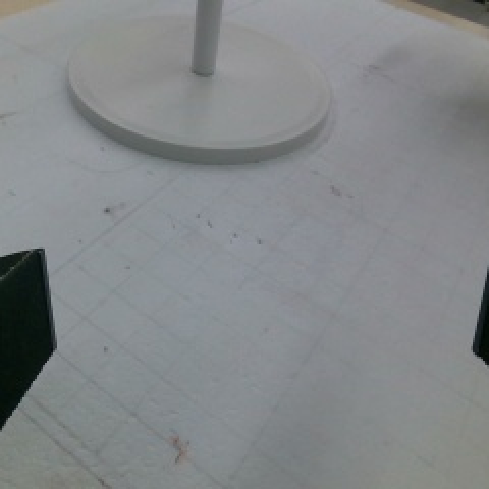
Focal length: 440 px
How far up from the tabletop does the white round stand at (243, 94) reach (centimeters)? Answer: 2.2 cm
